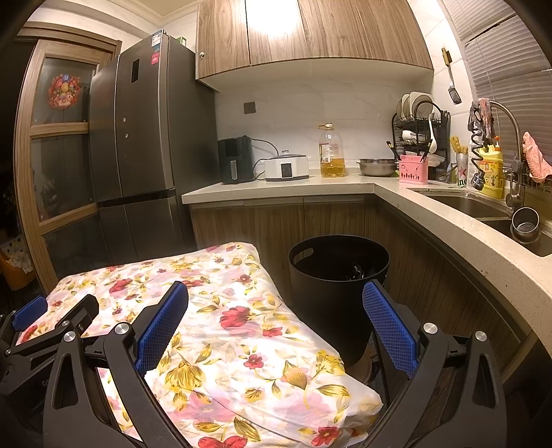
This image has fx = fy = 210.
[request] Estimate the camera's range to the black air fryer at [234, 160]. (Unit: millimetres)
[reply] It's about 1306 millimetres away.
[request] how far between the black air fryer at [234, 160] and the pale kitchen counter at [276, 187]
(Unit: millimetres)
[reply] About 467 millimetres apart.
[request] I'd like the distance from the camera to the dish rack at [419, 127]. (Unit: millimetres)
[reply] The dish rack at [419, 127] sits about 948 millimetres away.
